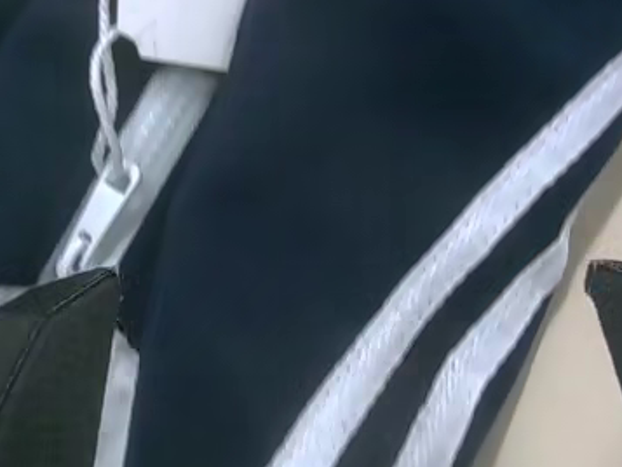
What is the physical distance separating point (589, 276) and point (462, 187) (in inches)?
1.38

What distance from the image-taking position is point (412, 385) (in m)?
0.129

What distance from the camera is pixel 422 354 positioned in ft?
0.429

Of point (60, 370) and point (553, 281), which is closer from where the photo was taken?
point (60, 370)

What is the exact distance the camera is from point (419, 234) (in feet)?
0.431

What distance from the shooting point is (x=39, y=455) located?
0.069 m

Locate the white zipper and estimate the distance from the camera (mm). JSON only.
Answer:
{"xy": [117, 169], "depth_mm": 141}

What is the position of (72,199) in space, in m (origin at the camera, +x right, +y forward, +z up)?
(-0.050, 0.142, 0.007)

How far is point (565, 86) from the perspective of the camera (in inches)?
5.62

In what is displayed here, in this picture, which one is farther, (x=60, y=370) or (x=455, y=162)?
(x=455, y=162)

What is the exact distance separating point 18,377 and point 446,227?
3.43 inches

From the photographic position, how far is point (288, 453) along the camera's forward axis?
120mm

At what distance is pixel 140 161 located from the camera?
0.142m

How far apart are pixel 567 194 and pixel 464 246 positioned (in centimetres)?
3.0

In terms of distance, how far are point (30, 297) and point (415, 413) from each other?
75 mm

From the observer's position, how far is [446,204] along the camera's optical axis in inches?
5.25

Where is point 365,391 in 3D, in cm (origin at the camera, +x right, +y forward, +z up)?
(1.0, 12.6, -2.9)
